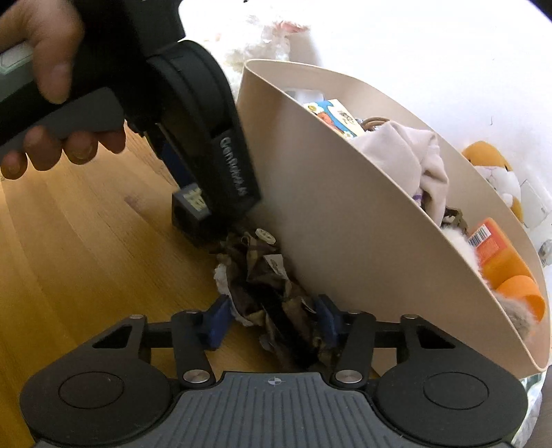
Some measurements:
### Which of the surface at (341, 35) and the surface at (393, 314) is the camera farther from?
The surface at (341, 35)

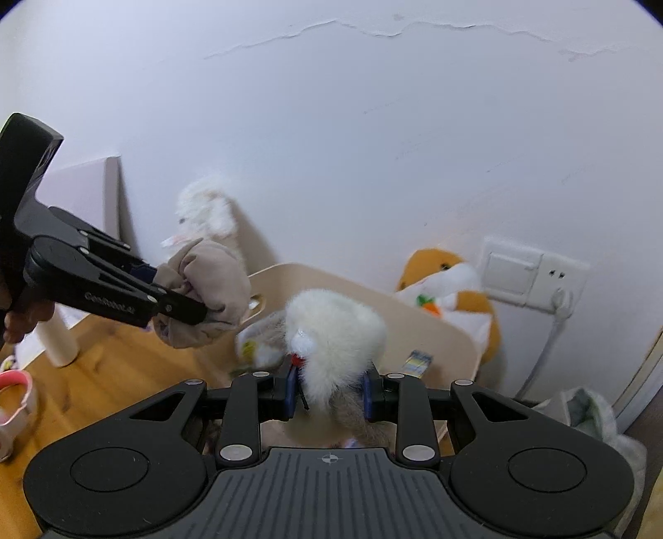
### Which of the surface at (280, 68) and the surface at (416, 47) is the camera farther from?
The surface at (280, 68)

